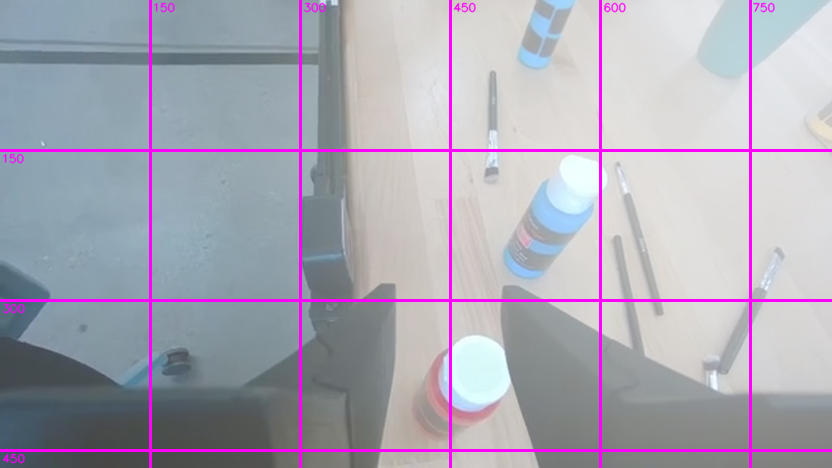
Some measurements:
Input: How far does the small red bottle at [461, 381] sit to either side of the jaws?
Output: Right 8 mm.
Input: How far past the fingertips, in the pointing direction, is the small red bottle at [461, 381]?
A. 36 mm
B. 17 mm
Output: A. 36 mm
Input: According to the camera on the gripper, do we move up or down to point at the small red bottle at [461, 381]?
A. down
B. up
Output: A. down
